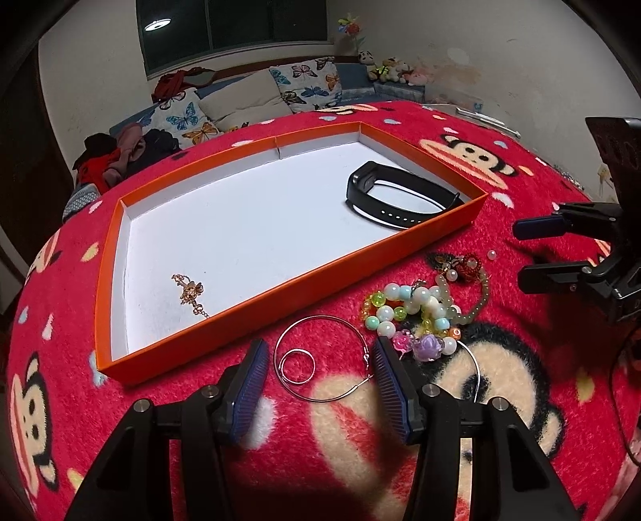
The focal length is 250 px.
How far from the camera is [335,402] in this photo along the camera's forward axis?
0.350 ft

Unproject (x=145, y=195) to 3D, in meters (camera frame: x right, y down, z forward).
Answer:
(-0.181, -0.085, 0.195)

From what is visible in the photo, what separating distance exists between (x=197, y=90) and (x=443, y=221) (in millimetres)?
1802

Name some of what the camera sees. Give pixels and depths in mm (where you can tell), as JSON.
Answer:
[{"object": "small gold chain", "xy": [190, 290]}, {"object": "orange tray", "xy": [257, 299], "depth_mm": 107}, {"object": "small ring", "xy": [296, 365]}, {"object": "black wristband", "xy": [400, 201]}, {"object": "sofa", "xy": [257, 97], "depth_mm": 1318}, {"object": "large silver hoop", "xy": [325, 357]}]

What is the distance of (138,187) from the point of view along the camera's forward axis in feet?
0.86

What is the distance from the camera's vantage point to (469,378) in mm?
108

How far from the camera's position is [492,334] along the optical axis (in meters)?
0.12

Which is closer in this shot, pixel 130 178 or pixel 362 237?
pixel 362 237

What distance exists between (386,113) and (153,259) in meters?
0.47

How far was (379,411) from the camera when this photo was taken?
10.3cm

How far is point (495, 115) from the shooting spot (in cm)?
118.1

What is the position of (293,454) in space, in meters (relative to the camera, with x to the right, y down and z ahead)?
(-0.013, 0.080, 0.091)

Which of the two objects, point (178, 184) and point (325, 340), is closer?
point (325, 340)

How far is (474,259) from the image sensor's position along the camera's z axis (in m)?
0.15

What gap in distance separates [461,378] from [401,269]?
0.08 meters

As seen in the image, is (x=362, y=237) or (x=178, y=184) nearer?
(x=362, y=237)

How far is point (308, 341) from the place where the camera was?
0.13 metres

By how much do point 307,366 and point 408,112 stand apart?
0.53 meters
